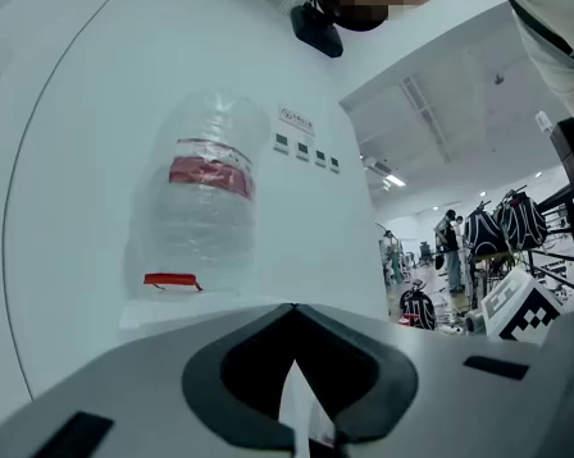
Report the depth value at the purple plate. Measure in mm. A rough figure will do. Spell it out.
Not in view.

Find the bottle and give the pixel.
(199, 201)

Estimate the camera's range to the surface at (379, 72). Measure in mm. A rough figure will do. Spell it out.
One thousand two hundred twenty-three millimetres.

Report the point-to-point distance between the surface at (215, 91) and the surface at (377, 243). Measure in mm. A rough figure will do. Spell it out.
One thousand three hundred fifty-four millimetres.

